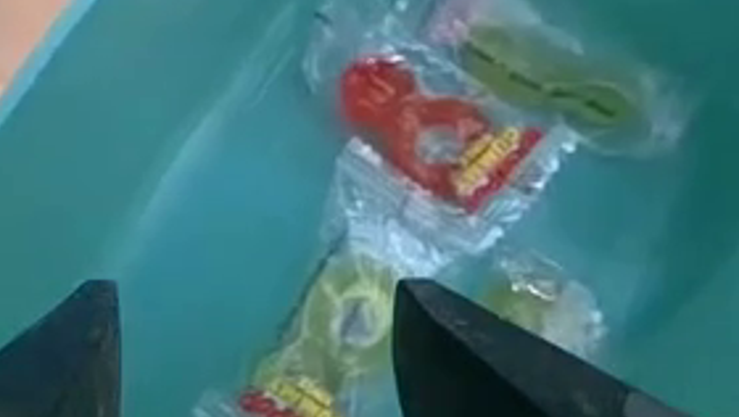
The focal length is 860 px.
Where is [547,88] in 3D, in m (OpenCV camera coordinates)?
(0.044, -0.031, 0.235)

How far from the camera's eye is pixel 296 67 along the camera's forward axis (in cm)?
22.1

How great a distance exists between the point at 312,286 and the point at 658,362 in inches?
3.10

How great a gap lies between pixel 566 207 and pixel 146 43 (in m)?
0.117

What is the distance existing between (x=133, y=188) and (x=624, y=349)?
4.69 inches

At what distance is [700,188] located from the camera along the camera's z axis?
0.768 ft

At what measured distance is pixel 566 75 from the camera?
9.34 inches

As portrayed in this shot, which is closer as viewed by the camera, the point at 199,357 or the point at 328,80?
the point at 199,357

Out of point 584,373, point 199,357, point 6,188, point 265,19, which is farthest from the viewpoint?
point 265,19

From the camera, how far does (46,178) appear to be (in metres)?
0.141

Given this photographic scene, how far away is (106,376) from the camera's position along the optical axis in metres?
0.084

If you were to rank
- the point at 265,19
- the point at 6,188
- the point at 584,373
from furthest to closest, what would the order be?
the point at 265,19 > the point at 6,188 > the point at 584,373

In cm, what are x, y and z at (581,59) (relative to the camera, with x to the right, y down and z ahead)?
(5.4, -4.0, 24.0)

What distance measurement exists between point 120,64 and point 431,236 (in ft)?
0.298

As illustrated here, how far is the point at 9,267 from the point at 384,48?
11.7 centimetres

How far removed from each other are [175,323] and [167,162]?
3.8cm

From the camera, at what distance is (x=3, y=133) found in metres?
0.119

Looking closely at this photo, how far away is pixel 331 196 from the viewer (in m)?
0.212

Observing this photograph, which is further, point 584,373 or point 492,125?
point 492,125

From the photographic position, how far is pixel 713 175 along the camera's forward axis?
0.233 m

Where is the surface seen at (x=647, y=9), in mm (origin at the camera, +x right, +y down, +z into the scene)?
(69, -51, 233)

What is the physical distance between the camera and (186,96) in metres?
0.197

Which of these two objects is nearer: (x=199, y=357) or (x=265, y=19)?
(x=199, y=357)
